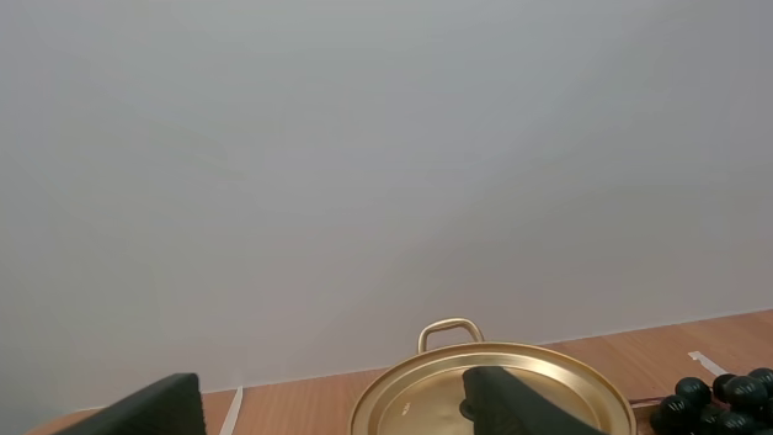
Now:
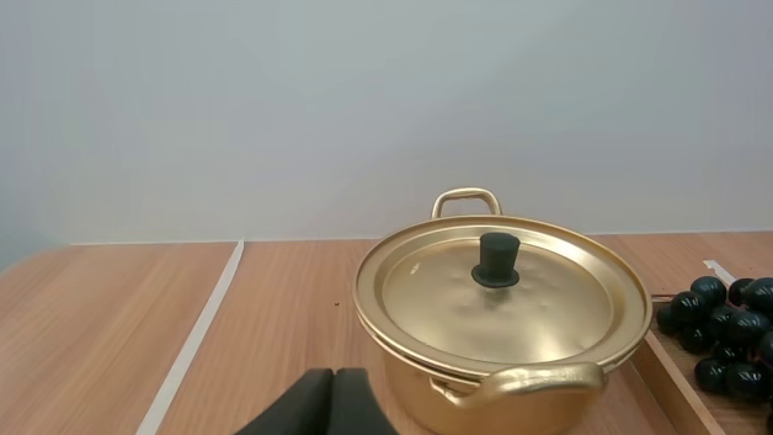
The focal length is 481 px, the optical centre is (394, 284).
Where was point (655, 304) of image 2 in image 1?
[643, 412]
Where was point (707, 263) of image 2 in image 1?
[691, 355]
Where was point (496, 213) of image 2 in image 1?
[478, 340]
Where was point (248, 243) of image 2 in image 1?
[246, 389]
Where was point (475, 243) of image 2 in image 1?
[460, 376]
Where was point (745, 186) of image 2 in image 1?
[710, 276]
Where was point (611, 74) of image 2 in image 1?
[563, 197]
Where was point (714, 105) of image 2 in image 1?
[661, 211]
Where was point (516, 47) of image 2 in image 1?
[474, 186]
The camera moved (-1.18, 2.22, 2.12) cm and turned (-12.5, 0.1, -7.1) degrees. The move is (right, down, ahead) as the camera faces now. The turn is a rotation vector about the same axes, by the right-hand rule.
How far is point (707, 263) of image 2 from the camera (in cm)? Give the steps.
Same point in image 1: (691, 355)
Lens distortion: small
With the camera's turn undone = (691, 355) rotated by (12.5, -0.1, 7.1) degrees = (681, 285)
Parallax in x = 681 - 707 = -26 px
Pixels from centre = 681 - 394 = 287 px
Depth = (focal length * move right - pixels from centre * move ahead) / parallax = (481 * (-1.18) - 287 * 2.12) / (-26) = (-567.58 - 608.44) / (-26) = -1176.02 / (-26) = 45.2 cm
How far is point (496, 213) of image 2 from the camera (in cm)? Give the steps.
Same point in image 1: (478, 340)
Lens distortion: small
With the camera's turn undone = (478, 340) rotated by (12.5, -0.1, 7.1) degrees = (476, 245)
Parallax in y = 245 - 213 = 32 px
Pixels from centre = 245 - 284 = -39 px
Depth = (focal length * move down - pixels from centre * move ahead) / parallax = (481 * 2.22 - (-39) * 2.12) / 32 = (1067.82 - (-82.68)) / 32 = 1150.5 / 32 = 36.0 cm
